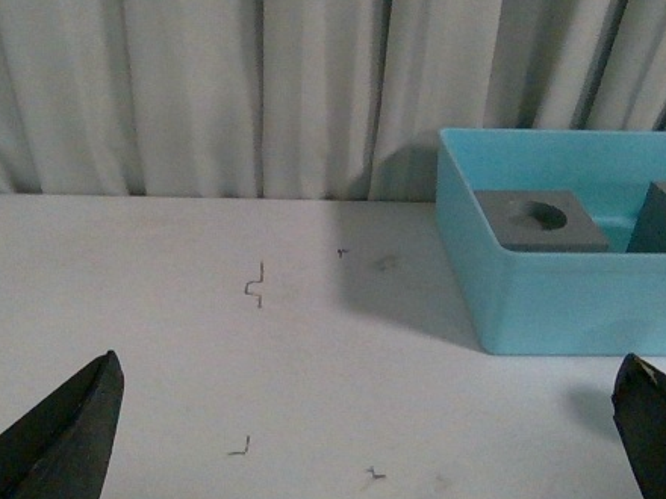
(1) At what distance from the camera does pixel <218, 457> appear (inches)? Answer in JSON.
Solution: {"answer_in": 15.7}
(2) What's the camera depth reading for pixel <241, 150> (inches)? Answer in JSON.
Solution: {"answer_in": 25.6}
(3) Estimate how far from the lens pixel <618, 393> is. In inches, please. Answer in JSON.
Solution: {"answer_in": 4.1}
(4) If you stretched a string from pixel <226, 430> straight to pixel <241, 150>, how long would it be (inches)? Answer in JSON.
Solution: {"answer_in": 13.0}
(5) In this picture, how far from the camera is pixel <314, 415> (inches)? Answer in JSON.
Solution: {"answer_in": 17.1}
(6) What's the range from the camera to pixel <226, 430> (inches)? Answer in JSON.
Solution: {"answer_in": 16.5}
(7) What is the true 3D distance from pixel <100, 277> to pixel <218, 457> (inches)? Answer in JSON.
Solution: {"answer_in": 9.4}
(8) Estimate depth: pixel <100, 277>. In inches, please. Answer in JSON.
Solution: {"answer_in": 21.8}
